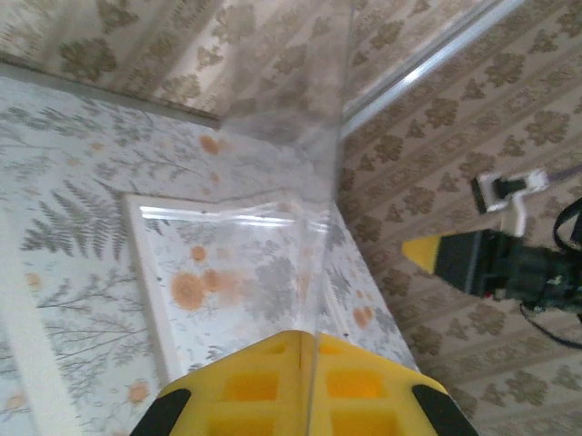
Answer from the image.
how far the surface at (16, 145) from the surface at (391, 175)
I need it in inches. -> 27.2in
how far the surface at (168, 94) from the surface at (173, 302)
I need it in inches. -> 13.3in
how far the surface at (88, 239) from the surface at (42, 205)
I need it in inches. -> 2.0in
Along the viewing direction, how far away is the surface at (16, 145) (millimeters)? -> 342mm
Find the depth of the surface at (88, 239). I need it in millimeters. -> 350mm
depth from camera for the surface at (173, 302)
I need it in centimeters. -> 38.6cm
